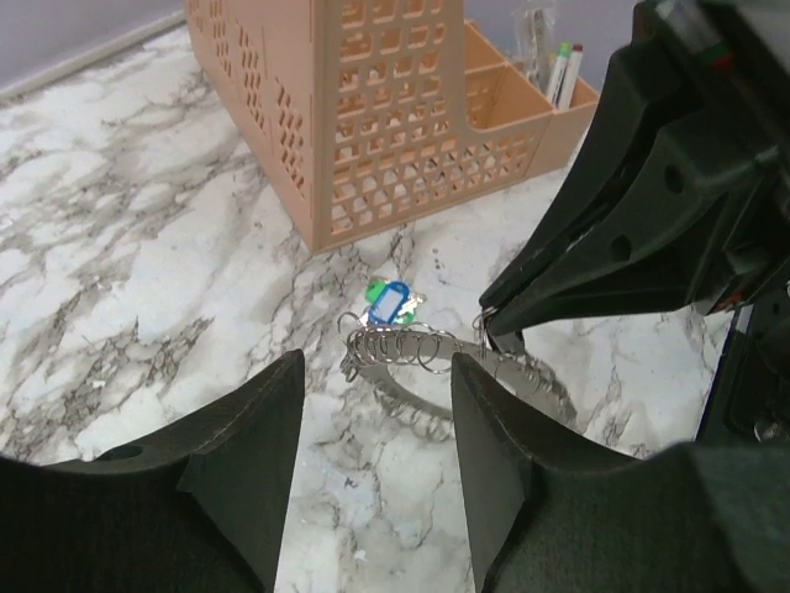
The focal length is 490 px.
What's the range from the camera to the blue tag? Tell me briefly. Around 16 inches.
